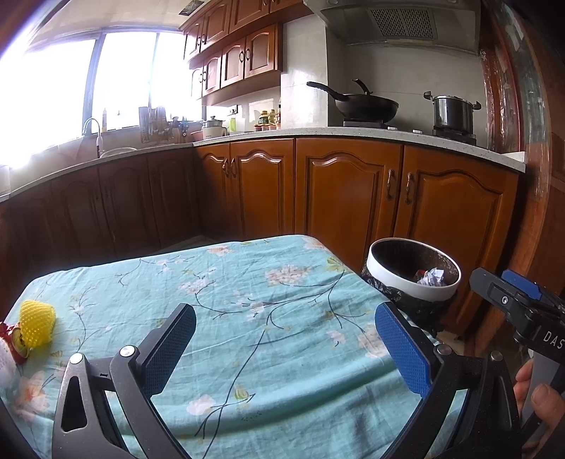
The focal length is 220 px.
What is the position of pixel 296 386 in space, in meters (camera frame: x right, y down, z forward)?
(0.013, 0.152, 0.195)

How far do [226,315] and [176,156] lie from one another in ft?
4.795

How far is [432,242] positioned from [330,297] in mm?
608

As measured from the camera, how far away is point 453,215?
1.998ft

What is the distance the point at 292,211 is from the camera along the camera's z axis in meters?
1.063

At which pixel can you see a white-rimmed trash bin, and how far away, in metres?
(411, 282), 0.310 metres

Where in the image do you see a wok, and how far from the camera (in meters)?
(364,103), 0.821 meters

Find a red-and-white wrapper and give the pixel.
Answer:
(11, 348)

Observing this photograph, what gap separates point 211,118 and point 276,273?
6.010 ft

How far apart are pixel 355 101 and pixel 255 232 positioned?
35.75 inches

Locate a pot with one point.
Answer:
[454, 112]

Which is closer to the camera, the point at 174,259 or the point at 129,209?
the point at 174,259

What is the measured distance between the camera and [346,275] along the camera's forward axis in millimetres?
391

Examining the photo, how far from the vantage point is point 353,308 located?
31.1 cm

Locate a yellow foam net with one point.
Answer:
(36,323)

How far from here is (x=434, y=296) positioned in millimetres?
298

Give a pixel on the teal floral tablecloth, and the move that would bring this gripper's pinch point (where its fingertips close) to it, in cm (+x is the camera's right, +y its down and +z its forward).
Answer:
(247, 300), offset (-5.7, 5.8, 20.4)

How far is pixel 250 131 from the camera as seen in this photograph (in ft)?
4.841

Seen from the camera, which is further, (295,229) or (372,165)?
(295,229)

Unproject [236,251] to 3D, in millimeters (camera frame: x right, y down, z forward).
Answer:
(-109, 23, 494)

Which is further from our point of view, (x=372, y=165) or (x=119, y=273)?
(x=372, y=165)

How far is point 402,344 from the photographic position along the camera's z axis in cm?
7.5

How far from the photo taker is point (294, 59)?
1.048m
